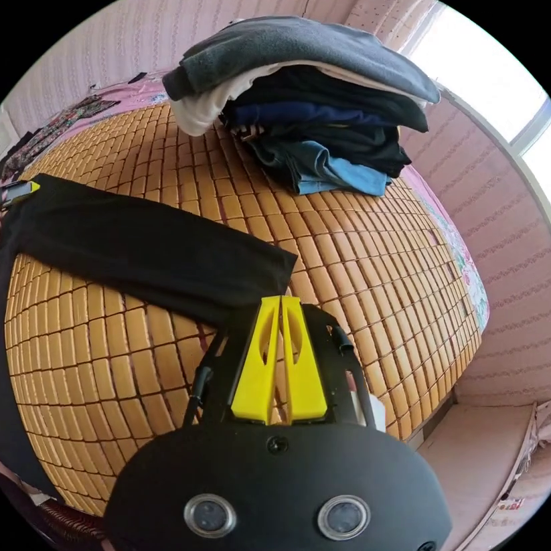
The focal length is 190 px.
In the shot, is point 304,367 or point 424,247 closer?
point 304,367

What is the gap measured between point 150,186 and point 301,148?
186 mm

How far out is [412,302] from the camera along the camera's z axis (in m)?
0.20

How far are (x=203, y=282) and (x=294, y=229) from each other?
0.363 ft

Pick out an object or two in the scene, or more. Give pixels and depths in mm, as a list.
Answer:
- bamboo mat (358, 251): 211 mm
- black dress (150, 251): 155 mm

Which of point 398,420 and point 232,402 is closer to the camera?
point 232,402

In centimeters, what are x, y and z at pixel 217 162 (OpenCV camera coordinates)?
(-7.9, -15.8, 23.1)

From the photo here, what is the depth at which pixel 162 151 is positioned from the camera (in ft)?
0.74

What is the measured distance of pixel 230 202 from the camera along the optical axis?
7.94 inches

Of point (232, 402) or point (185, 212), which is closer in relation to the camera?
point (232, 402)

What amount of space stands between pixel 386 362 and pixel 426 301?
0.394 feet

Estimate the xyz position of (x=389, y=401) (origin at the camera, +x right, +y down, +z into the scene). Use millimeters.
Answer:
(120, 127, 144)

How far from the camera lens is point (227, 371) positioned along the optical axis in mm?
66

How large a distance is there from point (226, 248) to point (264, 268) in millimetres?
40

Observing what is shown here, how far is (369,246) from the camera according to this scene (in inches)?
8.66

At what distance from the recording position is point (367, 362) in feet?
0.52

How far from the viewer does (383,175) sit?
10.79 inches

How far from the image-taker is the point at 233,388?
0.06 m
